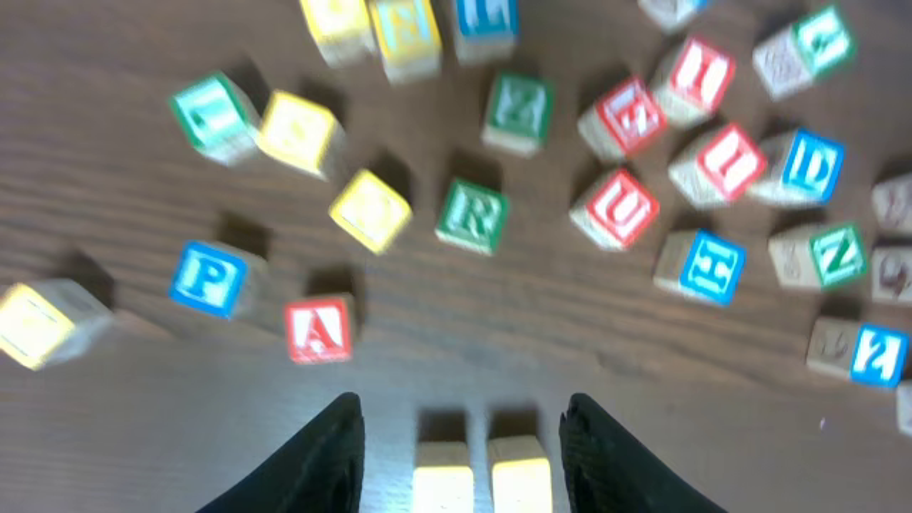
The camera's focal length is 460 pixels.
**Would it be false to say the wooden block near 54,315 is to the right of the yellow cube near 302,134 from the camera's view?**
yes

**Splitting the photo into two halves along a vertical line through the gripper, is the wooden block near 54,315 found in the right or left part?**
left

